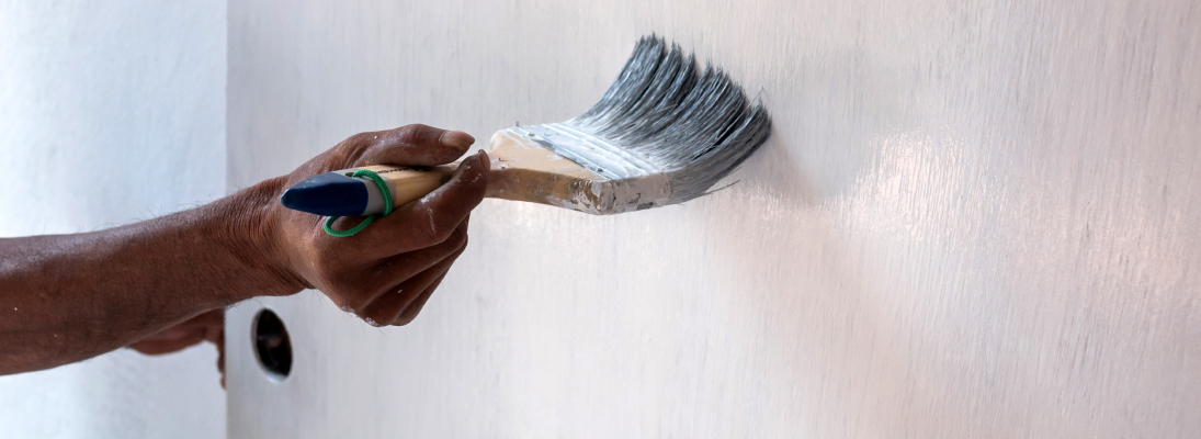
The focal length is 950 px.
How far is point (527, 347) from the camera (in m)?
0.607
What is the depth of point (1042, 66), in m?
0.370
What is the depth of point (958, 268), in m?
0.402
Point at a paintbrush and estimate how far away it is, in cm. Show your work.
Position in the image: (593, 148)
Edge pixels: (287, 205), (767, 112)
Apparent size = √((767 - 287)² + (205 - 112)²) = 489 px
Actual size ≈ 23.0 cm
Distance from the camera = focal length · actual size / apparent size = 950 · 23.0 / 489 = 44.7 cm
